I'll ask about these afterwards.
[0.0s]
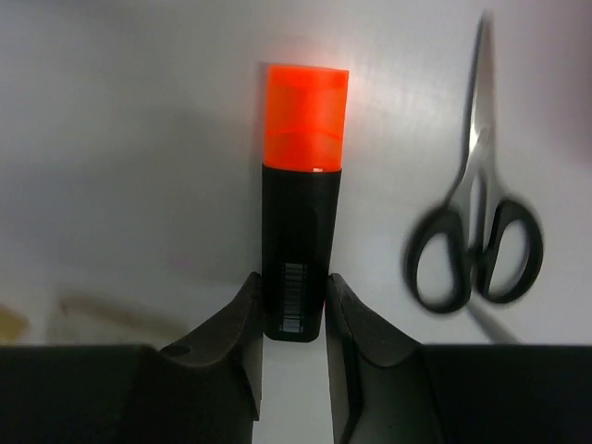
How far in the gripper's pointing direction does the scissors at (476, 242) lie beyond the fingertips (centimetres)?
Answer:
1.3 cm
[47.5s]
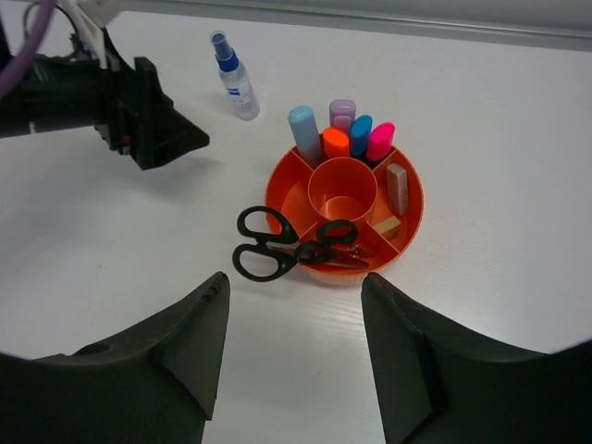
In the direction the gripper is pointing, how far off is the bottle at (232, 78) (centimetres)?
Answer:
32.0 cm
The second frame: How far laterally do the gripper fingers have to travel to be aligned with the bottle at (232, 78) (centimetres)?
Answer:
7.3 cm to the left
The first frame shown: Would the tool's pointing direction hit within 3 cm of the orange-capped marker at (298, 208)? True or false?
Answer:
false
